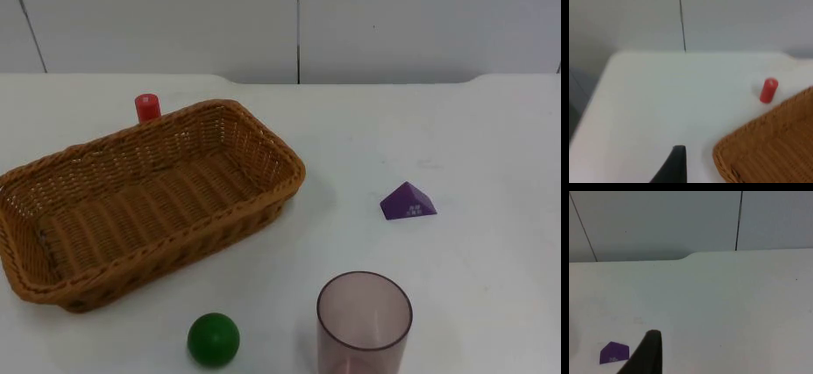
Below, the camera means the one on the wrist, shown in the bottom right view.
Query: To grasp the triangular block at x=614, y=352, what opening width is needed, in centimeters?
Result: 5.8 cm
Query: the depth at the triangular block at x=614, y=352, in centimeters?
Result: 53.2 cm
